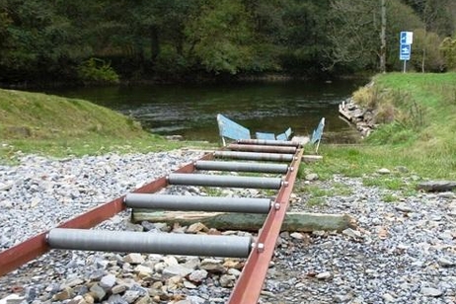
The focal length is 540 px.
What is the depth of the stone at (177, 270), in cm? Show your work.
Opposite edges: (163, 268), (191, 272)
Actual size: about 18.6 cm
Size in the image = sqrt((191 - 163)^2 + (272 - 268)^2) = 28 px
Depth = focal length * actual size / size in the image = 540 * 18.6 / 28 = 358.7 cm
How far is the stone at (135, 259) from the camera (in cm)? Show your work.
Opposite edges: (123, 258), (144, 258)
Actual size: about 14.2 cm
Size in the image = 144 - 123 = 21 px
Depth = focal length * actual size / size in the image = 540 * 14.2 / 21 = 365.1 cm
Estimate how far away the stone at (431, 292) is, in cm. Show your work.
Opposite edges: (420, 290), (442, 294)
Actual size: about 14.2 cm
Size in the image = sqrt((442 - 420)^2 + (294 - 290)^2) = 22 px
Depth = focal length * actual size / size in the image = 540 * 14.2 / 22 = 348.5 cm
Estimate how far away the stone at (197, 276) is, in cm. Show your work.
Opposite edges: (187, 276), (207, 276)
Actual size: about 12.8 cm
Size in the image = 207 - 187 = 20 px
Depth = focal length * actual size / size in the image = 540 * 12.8 / 20 = 345.6 cm
